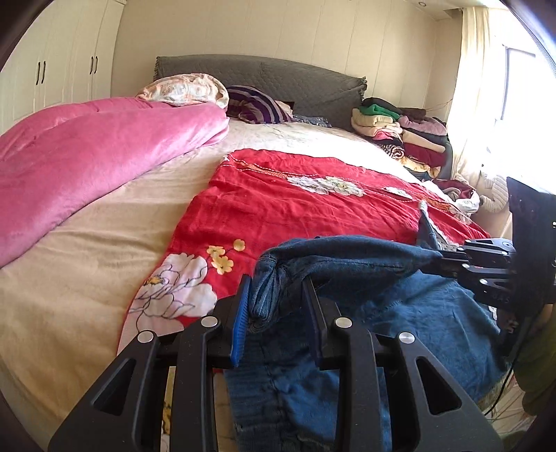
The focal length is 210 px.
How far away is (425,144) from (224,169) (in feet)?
6.035

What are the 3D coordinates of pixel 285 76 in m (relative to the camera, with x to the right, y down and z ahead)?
(0.094, -1.431, 1.634)

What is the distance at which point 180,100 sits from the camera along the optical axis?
79.8 cm

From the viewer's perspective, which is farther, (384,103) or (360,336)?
(384,103)

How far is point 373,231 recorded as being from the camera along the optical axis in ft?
1.186

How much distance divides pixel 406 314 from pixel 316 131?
4.508ft

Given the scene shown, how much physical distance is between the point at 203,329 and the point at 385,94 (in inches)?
107.12

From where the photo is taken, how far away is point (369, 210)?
1.387 ft

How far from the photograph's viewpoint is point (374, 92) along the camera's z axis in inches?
73.05

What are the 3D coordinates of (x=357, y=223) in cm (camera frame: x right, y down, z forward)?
(14.9, -1.1, 37.0)

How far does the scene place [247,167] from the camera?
1.712 feet

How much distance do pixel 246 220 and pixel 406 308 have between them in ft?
0.811

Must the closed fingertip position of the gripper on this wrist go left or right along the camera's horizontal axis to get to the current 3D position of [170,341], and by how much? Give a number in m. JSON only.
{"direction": "left", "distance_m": 0.040}

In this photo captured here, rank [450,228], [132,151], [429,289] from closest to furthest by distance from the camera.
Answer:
[429,289] < [132,151] < [450,228]

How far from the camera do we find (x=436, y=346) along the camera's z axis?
163 mm

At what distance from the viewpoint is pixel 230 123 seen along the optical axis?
1.191 meters

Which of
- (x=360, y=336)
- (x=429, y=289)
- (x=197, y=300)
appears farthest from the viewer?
(x=429, y=289)

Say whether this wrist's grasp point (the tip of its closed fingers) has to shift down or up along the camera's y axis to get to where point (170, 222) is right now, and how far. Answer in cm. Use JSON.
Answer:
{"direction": "up", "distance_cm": 4.6}

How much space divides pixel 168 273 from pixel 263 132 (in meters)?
1.010

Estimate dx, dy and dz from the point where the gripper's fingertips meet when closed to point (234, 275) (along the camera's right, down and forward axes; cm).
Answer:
(-4.8, 1.9, 10.9)

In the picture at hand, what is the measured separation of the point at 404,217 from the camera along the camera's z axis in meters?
0.442

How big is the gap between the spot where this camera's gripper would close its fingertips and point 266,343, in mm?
57

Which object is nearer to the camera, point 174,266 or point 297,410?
point 297,410

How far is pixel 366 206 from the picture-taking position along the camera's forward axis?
1.413ft

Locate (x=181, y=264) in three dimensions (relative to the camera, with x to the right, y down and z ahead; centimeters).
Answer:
(-11.5, 4.3, 24.0)

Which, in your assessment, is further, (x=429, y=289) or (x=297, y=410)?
(x=429, y=289)

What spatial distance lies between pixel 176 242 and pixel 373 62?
2.627 m
